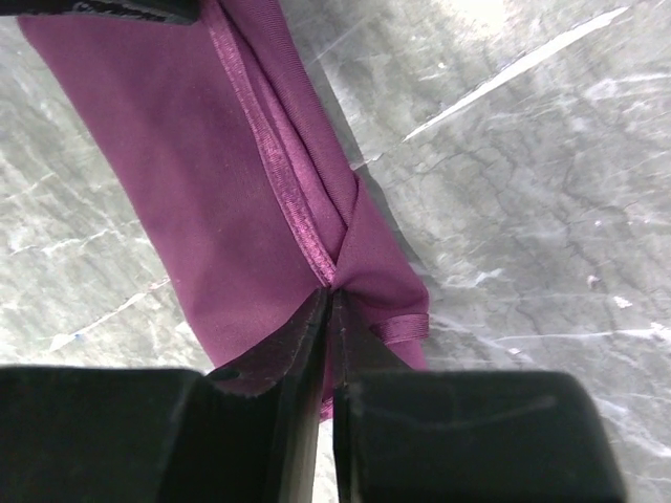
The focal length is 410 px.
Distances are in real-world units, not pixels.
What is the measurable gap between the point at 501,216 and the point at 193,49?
0.371ft

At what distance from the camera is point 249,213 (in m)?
0.15

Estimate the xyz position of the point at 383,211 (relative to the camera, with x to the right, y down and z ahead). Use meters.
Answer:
(0.014, -0.013, 0.141)

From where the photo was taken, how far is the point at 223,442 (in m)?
0.04

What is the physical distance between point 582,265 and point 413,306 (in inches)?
2.17

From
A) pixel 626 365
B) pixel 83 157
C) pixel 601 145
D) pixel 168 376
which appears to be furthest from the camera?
pixel 83 157

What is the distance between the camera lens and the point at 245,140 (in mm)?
138

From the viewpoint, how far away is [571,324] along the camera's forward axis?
13.6 cm

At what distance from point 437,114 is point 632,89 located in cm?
5.1

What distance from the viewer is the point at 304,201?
0.14 m

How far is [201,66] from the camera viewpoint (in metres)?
0.13

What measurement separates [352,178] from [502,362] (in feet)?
0.28

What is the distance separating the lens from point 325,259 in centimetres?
14.2

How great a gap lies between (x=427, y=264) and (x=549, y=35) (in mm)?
76

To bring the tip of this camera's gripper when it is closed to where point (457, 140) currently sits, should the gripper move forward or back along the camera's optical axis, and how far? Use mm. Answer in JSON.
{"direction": "back", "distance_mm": 23}

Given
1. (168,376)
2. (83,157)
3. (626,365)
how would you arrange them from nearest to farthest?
(168,376), (626,365), (83,157)

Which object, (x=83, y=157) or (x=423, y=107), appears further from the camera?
(x=83, y=157)

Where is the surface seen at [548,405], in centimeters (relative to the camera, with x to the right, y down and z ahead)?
(1.6, 1.2, 3.2)

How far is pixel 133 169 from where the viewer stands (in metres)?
0.16

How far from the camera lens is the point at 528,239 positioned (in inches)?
5.13

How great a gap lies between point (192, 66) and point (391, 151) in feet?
0.24

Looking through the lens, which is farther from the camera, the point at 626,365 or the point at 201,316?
the point at 201,316

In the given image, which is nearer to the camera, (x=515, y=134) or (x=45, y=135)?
(x=515, y=134)

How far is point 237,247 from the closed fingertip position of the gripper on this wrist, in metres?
0.04

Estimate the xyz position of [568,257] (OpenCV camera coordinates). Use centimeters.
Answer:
(7.1, 0.3, 12.9)

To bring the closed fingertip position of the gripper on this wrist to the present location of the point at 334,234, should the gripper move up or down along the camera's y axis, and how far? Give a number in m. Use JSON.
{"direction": "up", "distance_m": 0.023}

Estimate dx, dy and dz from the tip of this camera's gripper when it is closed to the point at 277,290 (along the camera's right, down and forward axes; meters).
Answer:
(-0.020, -0.003, 0.008)
